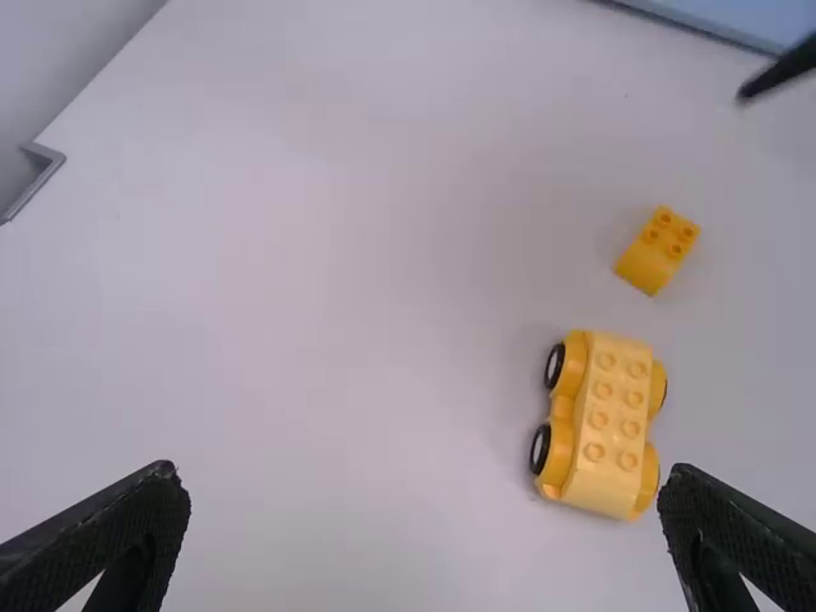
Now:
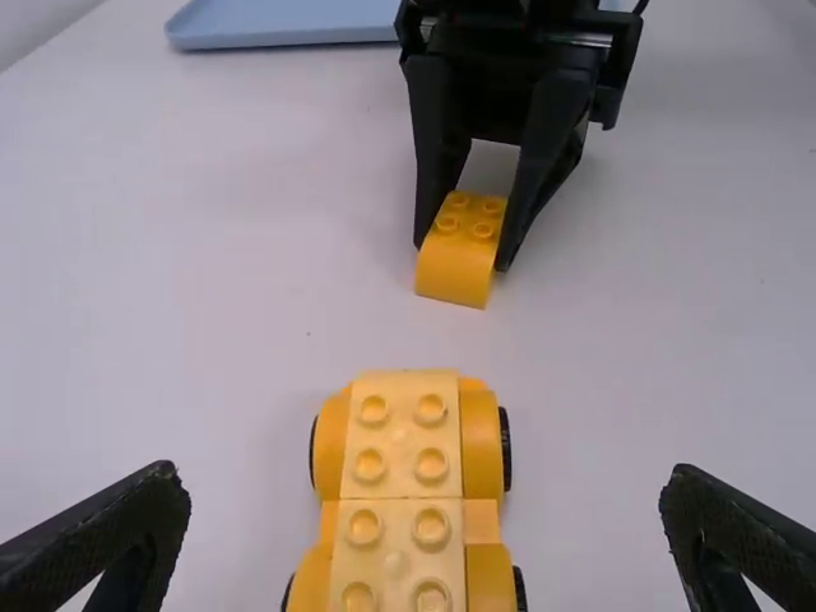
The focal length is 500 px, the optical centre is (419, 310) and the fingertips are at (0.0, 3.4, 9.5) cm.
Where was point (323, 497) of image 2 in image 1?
[558, 393]
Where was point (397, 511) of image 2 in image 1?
[616, 417]
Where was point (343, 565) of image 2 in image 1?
[587, 434]
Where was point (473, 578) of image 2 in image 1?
[643, 456]
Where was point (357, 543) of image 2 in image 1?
[596, 426]
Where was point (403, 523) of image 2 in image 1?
[619, 423]
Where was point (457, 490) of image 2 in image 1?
[645, 414]
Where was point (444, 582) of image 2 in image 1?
[635, 455]
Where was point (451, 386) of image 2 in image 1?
[649, 360]
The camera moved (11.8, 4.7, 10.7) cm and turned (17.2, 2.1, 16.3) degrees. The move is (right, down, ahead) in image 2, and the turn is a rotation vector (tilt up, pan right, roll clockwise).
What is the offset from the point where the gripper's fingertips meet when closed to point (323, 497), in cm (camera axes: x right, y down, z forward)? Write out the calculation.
Match in image 1: (558, 393)
Lens distortion: small
Without the rotation = (558, 393) rotated by (-17.2, -2.1, -16.3) degrees = (591, 511)
Disparity in x = 591 - 323 = 268 px
Pixels from centre = 591 - 419 = 172 px
Depth = (focal length * move right - pixels from centre * move ahead) / disparity = (500 * 11.8 - 172 * 10.7) / 268 = (5900 - 1840.4) / 268 = 4059.6 / 268 = 15.1 cm
Right of the camera = (x - centre x) * depth / focal length = (323 - 419) * 15.1 / 500 = -2.9 cm
Down from the camera = (y - centre y) * depth / focal length = (497 - 310) * 15.1 / 500 = 5.6 cm
Offset = (right, down, depth) - fingertips = (-2.9, 5.6, 15.1) - (0.0, 3.4, 9.5) = (-2.9, 2.2, 5.6) cm
Would the fingertips close on that exact spot? no
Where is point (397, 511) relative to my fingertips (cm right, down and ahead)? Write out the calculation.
Match in image 1: (616, 417)
Lens distortion: small
Without the rotation = (616, 417) rotated by (-17.2, -2.1, -16.3) degrees = (660, 519)
Disparity in x = 660 - 397 = 263 px
Pixels from centre = 660 - 419 = 241 px
Depth = (focal length * move right - pixels from centre * move ahead) / disparity = (500 * 11.8 - 241 * 10.7) / 263 = (5900 - 2578.7) / 263 = 3321.3 / 263 = 12.6 cm
Right of the camera = (x - centre x) * depth / focal length = (397 - 419) * 12.6 / 500 = -0.6 cm
Down from the camera = (y - centre y) * depth / focal length = (511 - 310) * 12.6 / 500 = 5.1 cm
Offset = (right, down, depth) - fingertips = (-0.6, 5.1, 12.6) - (0.0, 3.4, 9.5) = (-0.6, 1.7, 3.1) cm
Would the fingertips close on that exact spot? no
